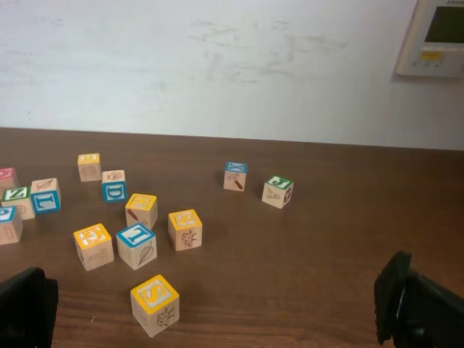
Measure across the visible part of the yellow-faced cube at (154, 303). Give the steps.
True size: about 4.2 cm
Edges: (142, 284), (169, 325)
Apparent size = sqrt((169 - 142)^2 + (325 - 284)^2) = 49 px
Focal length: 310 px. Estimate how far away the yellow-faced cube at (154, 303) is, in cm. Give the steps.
Distance from the camera = focal length * true size / apparent size = 310 * 4.2 / 49 = 26.6 cm
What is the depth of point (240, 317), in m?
0.28
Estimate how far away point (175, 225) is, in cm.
33.9
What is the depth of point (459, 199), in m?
0.47
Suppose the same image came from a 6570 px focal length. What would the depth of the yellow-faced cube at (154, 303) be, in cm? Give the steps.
Distance from the camera = focal length * true size / apparent size = 6570 * 4.2 / 49 = 563.1 cm
